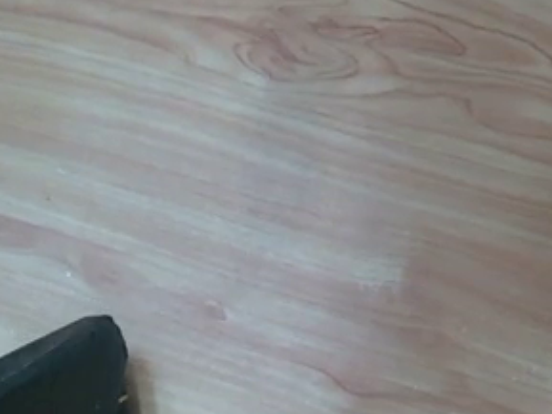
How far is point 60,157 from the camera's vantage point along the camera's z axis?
13.15 inches

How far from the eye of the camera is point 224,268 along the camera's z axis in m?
0.314

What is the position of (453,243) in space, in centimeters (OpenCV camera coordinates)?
(6.3, 1.3, 28.2)

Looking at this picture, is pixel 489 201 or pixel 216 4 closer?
pixel 489 201

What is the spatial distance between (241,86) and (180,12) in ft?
0.117

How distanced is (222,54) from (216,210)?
0.188ft

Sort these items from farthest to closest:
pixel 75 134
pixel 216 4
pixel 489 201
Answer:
pixel 75 134, pixel 216 4, pixel 489 201

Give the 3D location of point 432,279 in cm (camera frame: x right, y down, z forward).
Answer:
(5.6, 2.6, 28.6)

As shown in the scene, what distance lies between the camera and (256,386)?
0.314 metres

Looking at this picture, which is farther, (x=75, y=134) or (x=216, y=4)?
(x=75, y=134)

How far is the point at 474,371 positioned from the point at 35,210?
183 mm

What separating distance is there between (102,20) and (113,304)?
109mm

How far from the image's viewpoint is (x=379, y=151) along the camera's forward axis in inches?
11.34

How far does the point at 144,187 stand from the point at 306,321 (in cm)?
8.1

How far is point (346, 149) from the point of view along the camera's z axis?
0.292 m

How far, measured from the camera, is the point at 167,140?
317mm

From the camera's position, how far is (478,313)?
11.06 inches

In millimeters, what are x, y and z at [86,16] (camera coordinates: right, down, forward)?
(-69, -71, 323)

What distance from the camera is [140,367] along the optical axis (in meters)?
0.331

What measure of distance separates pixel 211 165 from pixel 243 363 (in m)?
0.076

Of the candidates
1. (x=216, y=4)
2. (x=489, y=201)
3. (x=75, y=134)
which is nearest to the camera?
(x=489, y=201)

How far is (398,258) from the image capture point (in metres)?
0.289
